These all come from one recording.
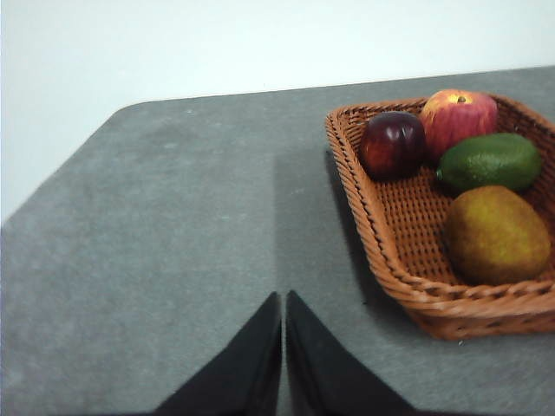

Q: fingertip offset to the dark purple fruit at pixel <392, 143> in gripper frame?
Right: 0.098 meters, up: 0.001 meters and forward: 0.250 meters.
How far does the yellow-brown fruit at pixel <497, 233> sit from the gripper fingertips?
0.180 meters.
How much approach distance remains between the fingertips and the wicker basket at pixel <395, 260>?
0.088 meters.
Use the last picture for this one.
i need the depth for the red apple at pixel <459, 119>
0.357 meters.
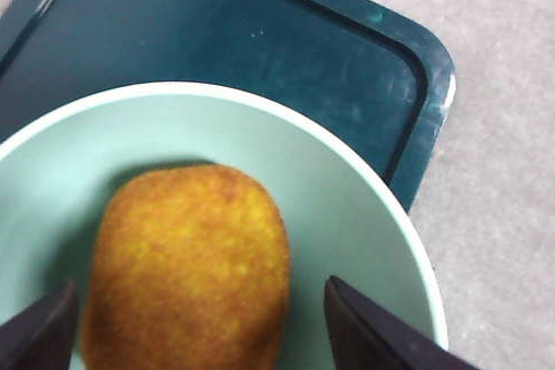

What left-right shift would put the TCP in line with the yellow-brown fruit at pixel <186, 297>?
Left: 0.005 meters.
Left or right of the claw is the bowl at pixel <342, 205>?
Right.
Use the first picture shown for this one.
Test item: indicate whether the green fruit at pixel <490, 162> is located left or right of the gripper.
Right.
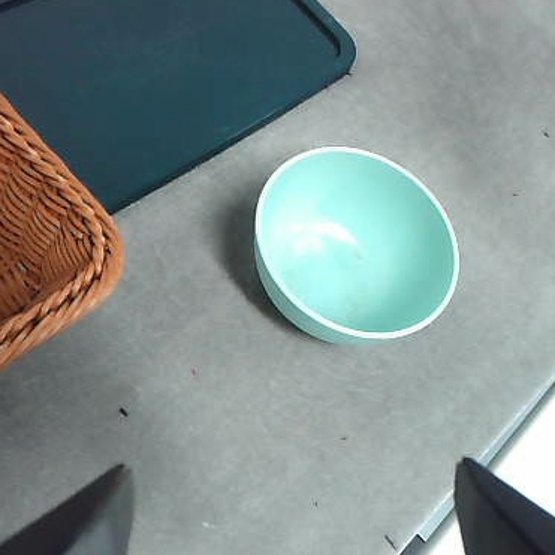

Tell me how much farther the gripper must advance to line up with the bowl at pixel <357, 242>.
0.320 meters.
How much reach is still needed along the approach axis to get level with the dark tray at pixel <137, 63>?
0.367 meters.
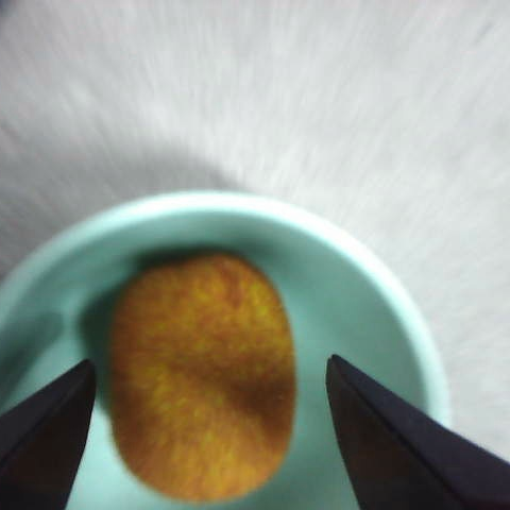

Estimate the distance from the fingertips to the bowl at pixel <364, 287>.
0.045 meters.
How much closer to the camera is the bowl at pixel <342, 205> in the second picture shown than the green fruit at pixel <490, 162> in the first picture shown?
0.184 meters.
